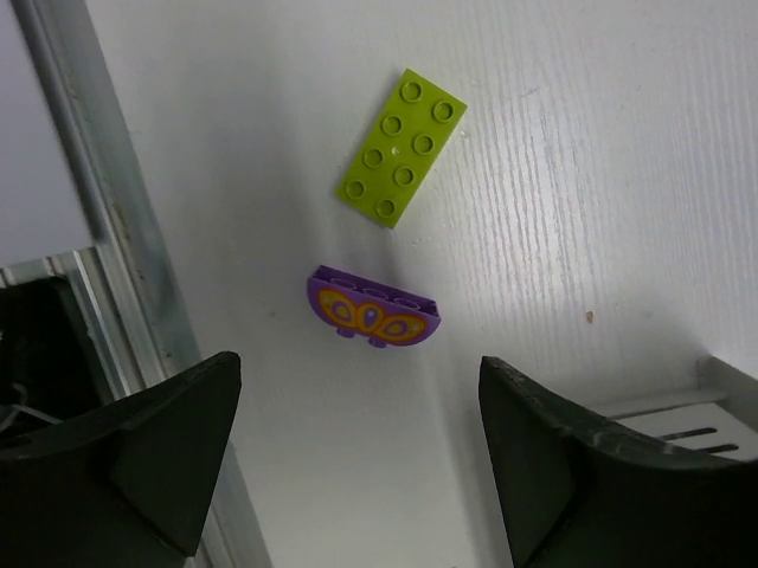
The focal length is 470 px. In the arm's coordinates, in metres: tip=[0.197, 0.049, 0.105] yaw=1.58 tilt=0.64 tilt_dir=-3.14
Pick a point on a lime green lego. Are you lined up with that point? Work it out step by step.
Lime green lego: pixel (419, 117)
Spot straight below the gripper: (359, 287)
Error right in the picture ~ 0.028 m
Error up in the picture ~ 0.076 m
Picture right, in the arm's axes = (cos(yaw), sin(yaw)) = (cos(1.58), sin(1.58)) = (-0.009, 1.000)
Picture up, in the arm's axes = (-sin(yaw), cos(yaw)) = (-1.000, -0.009)
Move = error right * picture right + error up * picture up = 0.028 * (-0.009, 1.000) + 0.076 * (-1.000, -0.009) = (-0.076, 0.027) m
Target = tip + move = (0.197, 0.049) + (-0.076, 0.027) = (0.121, 0.076) m
Distance to move = sqrt((-0.076)**2 + 0.027**2) = 0.081 m
Lined up (within 0.02 m)? 0.081 >= 0.02, so no
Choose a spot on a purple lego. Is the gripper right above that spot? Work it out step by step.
Purple lego: pixel (361, 307)
Spot straight below the gripper: (359, 287)
Error right in the picture ~ 0.001 m
Error up in the picture ~ -0.008 m
Picture right, in the arm's axes = (cos(yaw), sin(yaw)) = (cos(1.58), sin(1.58)) = (-0.009, 1.000)
Picture up, in the arm's axes = (-sin(yaw), cos(yaw)) = (-1.000, -0.009)
Move = error right * picture right + error up * picture up = 0.001 * (-0.009, 1.000) + (-0.008) * (-1.000, -0.009) = (0.008, 0.001) m
Target = tip + move = (0.197, 0.049) + (0.008, 0.001) = (0.205, 0.050) m
Distance to move = sqrt(0.008**2 + 0.001**2) = 0.008 m
Lined up (within 0.02 m)? 0.008 < 0.02, so yes
